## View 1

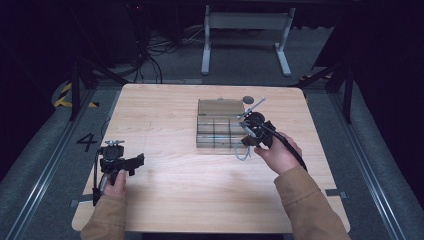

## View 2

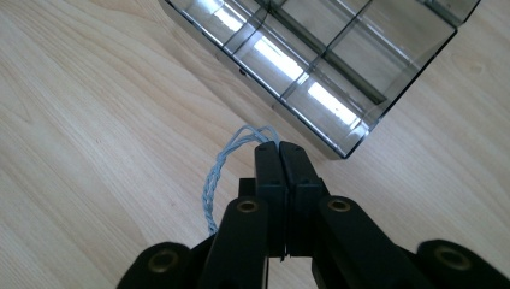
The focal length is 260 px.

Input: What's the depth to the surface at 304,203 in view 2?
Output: 3.0 inches.
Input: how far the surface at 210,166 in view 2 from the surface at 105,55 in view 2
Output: 5.2 inches.
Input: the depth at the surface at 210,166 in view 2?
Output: 8.4 inches.
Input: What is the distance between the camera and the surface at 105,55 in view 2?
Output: 8.8 inches.
